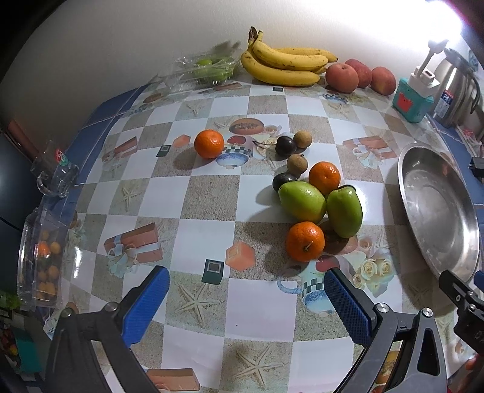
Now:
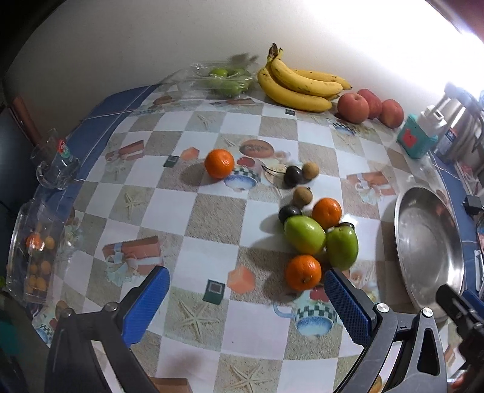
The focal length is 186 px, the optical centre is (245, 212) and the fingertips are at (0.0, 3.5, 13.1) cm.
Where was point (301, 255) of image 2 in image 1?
[301, 222]
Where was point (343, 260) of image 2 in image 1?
[347, 225]
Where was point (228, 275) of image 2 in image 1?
[227, 253]
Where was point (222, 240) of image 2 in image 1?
[218, 217]
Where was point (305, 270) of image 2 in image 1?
[305, 237]
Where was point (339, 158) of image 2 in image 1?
[333, 126]
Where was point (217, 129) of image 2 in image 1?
[206, 114]
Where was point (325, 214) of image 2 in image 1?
[322, 178]
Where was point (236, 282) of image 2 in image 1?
[235, 259]
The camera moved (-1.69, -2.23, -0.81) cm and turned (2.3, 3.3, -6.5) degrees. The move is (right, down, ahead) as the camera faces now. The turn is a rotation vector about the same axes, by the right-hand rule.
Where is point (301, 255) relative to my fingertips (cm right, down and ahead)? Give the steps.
Match in image 1: (301, 222)
Lens distortion: too large to triangulate
Depth by eye ≈ 17.9 cm
Right of the camera ≈ 5.7 cm
Down from the camera ≈ 4.3 cm
Offset = (right, down, depth) − fingertips = (5.7, 4.3, 17.9) − (0.0, 3.5, 13.1) = (5.7, 0.8, 4.8) cm
Would closing now pinch that exact spot? no
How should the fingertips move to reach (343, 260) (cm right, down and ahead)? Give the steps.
Match in image 1: (347, 225)
Lens distortion: too large to triangulate
Depth by eye ≈ 17.0 cm
Right of the camera ≈ 10.2 cm
Down from the camera ≈ 5.0 cm
Offset = (right, down, depth) − fingertips = (10.2, 5.0, 17.0) − (0.0, 3.5, 13.1) = (10.2, 1.5, 3.9) cm
Would closing now pinch that exact spot? no
